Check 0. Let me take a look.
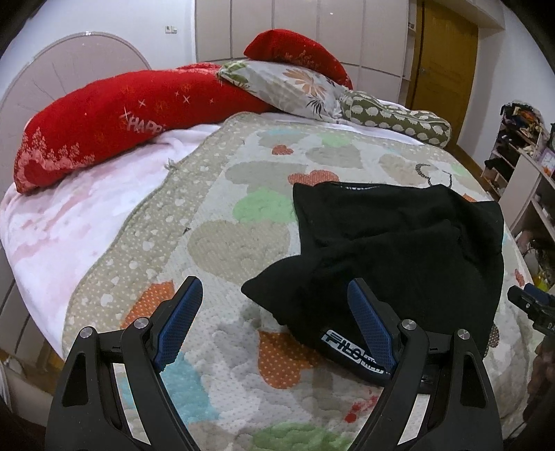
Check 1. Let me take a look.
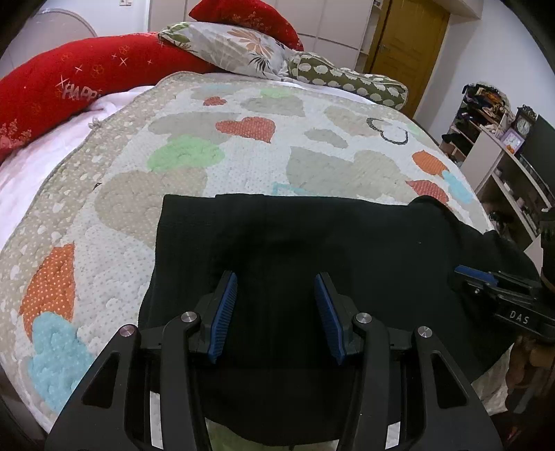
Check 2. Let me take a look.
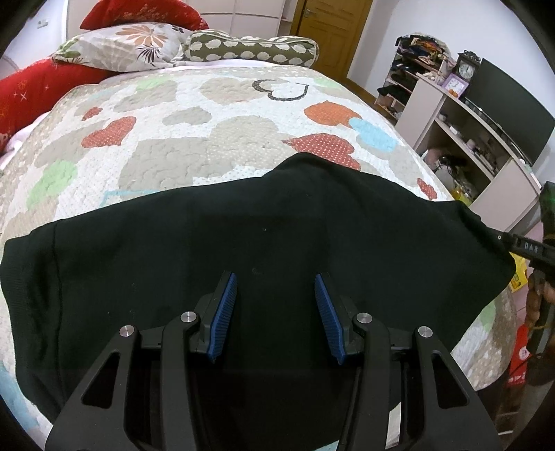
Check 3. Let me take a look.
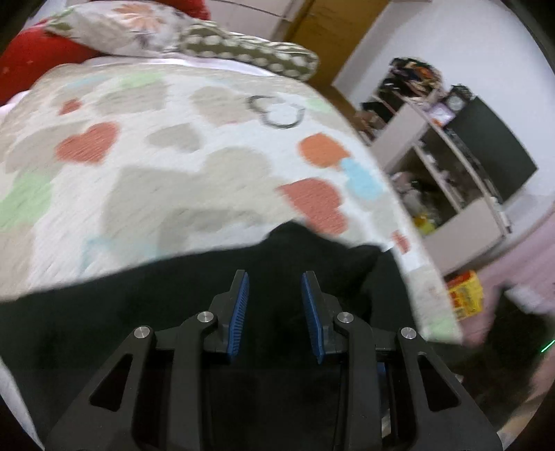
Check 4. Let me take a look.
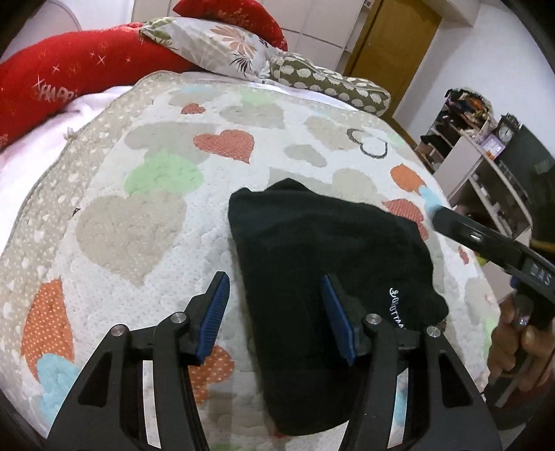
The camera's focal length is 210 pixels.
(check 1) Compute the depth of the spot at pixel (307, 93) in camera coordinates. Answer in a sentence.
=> The spot at pixel (307, 93) sits 481 mm from the camera.
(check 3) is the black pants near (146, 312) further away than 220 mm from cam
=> No.
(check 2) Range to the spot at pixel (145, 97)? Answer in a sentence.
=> The camera is separated from the spot at pixel (145, 97) by 280 mm.
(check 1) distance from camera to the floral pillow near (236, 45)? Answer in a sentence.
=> The floral pillow near (236, 45) is at a depth of 443 mm.
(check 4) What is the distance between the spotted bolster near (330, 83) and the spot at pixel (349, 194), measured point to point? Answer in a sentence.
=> The spotted bolster near (330, 83) and the spot at pixel (349, 194) are 487 mm apart.
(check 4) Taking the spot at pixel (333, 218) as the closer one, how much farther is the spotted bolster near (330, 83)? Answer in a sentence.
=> The depth of the spotted bolster near (330, 83) exceeds that of the spot at pixel (333, 218) by 374 mm.
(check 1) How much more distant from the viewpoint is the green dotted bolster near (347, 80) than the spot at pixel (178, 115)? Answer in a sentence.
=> From the viewpoint, the green dotted bolster near (347, 80) is farther than the spot at pixel (178, 115) by approximately 232 mm.
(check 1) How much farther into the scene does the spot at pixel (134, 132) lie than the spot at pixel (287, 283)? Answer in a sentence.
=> The additional distance from the camera to the spot at pixel (134, 132), beyond the spot at pixel (287, 283), is 125 mm.
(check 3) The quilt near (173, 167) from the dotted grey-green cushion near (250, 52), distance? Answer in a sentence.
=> The real-world distance between the quilt near (173, 167) and the dotted grey-green cushion near (250, 52) is approximately 476 mm.
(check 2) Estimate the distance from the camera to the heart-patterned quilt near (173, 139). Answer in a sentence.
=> The estimated depth of the heart-patterned quilt near (173, 139) from the camera is 217 mm.
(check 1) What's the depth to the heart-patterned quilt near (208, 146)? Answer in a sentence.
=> The estimated depth of the heart-patterned quilt near (208, 146) from the camera is 248 mm.
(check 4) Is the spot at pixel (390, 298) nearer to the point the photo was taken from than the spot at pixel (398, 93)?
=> Yes.
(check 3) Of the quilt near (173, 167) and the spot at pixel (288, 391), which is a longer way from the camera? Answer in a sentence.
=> Between the quilt near (173, 167) and the spot at pixel (288, 391), the greater distance from the camera belongs to the quilt near (173, 167).
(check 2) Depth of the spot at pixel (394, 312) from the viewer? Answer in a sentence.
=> In camera coordinates, the spot at pixel (394, 312) has a depth of 122 mm.
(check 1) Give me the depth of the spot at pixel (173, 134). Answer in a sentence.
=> The camera sees the spot at pixel (173, 134) at a depth of 260 mm.
